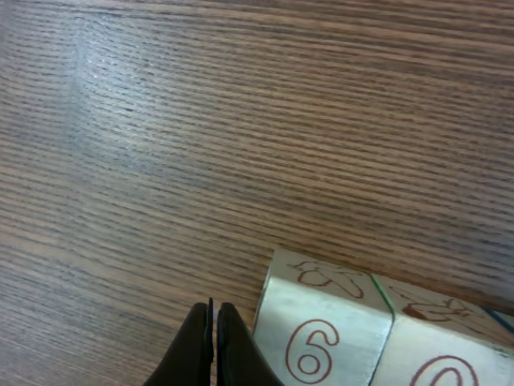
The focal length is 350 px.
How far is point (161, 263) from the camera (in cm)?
12.6
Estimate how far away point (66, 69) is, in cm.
12.5
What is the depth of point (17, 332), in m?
0.14
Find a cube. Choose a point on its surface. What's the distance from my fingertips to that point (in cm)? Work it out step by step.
Where the fingertips would meet: pixel (213, 319), depth: about 9.5 cm
Cube: pixel (322, 317), depth: about 8.4 cm
Forward = object depth - fingertip depth = 8.4 - 9.5 = -1.1 cm
Right of the fingertips: about 2.7 cm
Down from the fingertips: about -0.4 cm
Distance = sqrt(forward^2 + right^2 + down^2) = sqrt((-1.1)^2 + 2.7^2 + (-0.4)^2) = 2.9 cm
